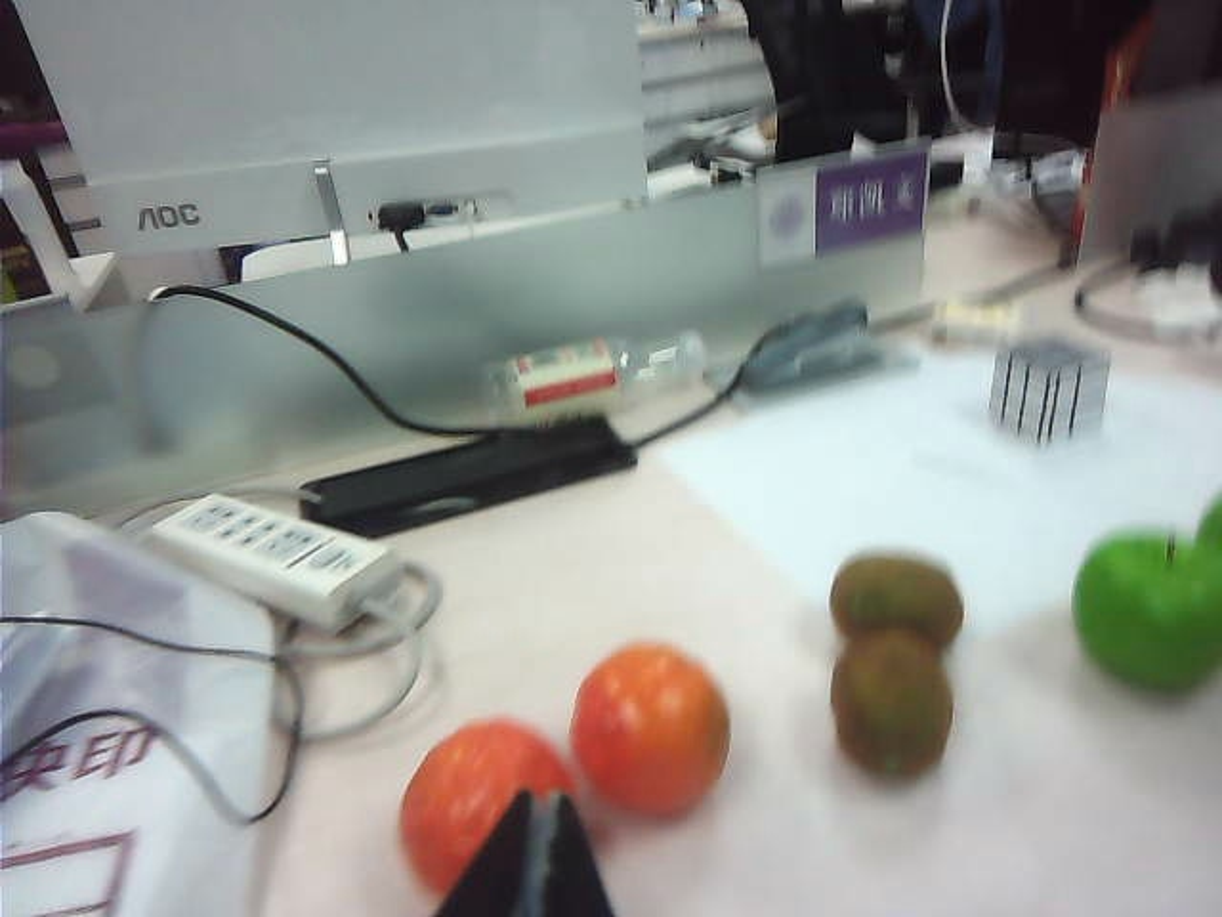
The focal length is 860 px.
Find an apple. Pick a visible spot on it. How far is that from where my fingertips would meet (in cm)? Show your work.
Where the fingertips would meet: pixel (542, 808), depth ≈ 9.5 cm
Apple: pixel (1146, 608), depth ≈ 42.9 cm
Ahead = object depth - fingertip depth = 42.9 - 9.5 = 33.4 cm
Right of the fingertips ≈ 26.5 cm
Down from the fingertips ≈ 3.5 cm
Distance = sqrt(ahead^2 + right^2 + down^2) = sqrt(33.4^2 + 26.5^2 + 3.5^2) = 42.8 cm
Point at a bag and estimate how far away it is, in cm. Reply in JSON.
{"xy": [96, 726], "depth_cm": 46.0}
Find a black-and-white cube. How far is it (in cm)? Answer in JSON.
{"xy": [1049, 388], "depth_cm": 64.8}
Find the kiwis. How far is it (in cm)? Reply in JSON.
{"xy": [892, 702], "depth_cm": 41.1}
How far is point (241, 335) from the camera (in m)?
0.692
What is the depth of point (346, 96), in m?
0.804
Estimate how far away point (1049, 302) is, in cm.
90.3
